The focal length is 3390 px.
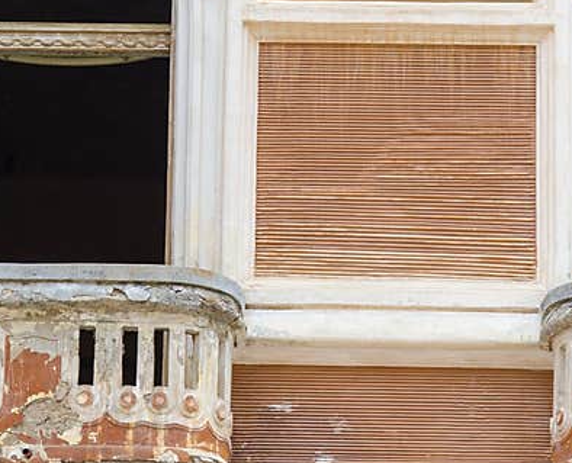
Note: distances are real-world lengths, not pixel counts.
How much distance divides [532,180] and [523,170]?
2.8 inches

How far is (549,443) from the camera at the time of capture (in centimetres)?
1627

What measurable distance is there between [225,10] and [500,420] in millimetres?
2482

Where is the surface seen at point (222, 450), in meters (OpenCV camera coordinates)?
(-0.30, 1.03, 15.95)

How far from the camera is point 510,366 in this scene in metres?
16.4

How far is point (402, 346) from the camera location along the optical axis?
53.7 ft

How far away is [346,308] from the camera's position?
16.4 metres

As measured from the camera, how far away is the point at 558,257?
16462mm

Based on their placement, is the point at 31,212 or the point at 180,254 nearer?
the point at 180,254

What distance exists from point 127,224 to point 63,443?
6.41 metres

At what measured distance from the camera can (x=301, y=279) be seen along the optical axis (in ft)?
54.2

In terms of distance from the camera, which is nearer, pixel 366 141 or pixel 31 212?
pixel 366 141

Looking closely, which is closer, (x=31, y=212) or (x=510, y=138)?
(x=510, y=138)

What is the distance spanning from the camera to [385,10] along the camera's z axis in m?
16.9

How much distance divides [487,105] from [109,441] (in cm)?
265

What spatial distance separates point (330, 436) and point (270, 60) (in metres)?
1.94

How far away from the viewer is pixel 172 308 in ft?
51.6

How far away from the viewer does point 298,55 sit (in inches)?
665

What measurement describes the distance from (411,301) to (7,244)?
558 cm

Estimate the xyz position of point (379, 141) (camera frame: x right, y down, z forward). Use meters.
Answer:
(0.46, -0.44, 16.74)

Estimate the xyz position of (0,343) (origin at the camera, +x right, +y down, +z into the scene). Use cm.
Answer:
(-132, 52, 1574)
